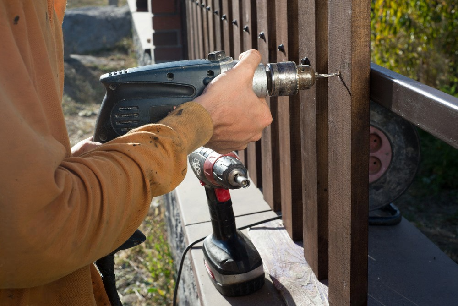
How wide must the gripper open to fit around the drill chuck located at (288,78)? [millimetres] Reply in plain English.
Around 44 mm across.
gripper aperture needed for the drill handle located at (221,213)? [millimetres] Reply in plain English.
39 mm, roughly.
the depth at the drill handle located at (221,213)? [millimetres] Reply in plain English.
That's 1192 mm.
